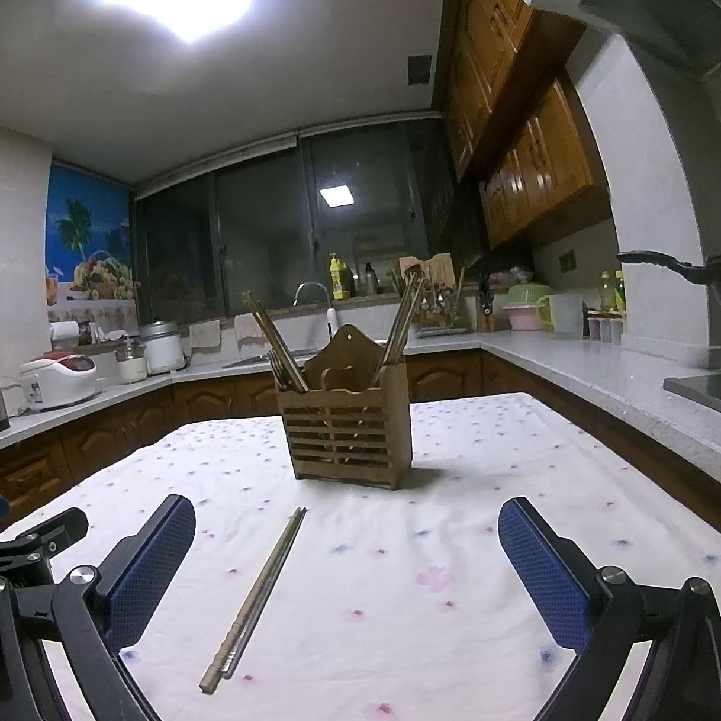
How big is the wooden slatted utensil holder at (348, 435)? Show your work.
Actual size ≈ 18.8 cm
Edge pixels: (338, 330), (349, 481)
Size in pixels = √((349 − 338)² + (481 − 330)²) = 151 px
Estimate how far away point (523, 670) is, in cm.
13.8
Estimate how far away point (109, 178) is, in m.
1.858
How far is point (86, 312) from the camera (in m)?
1.769
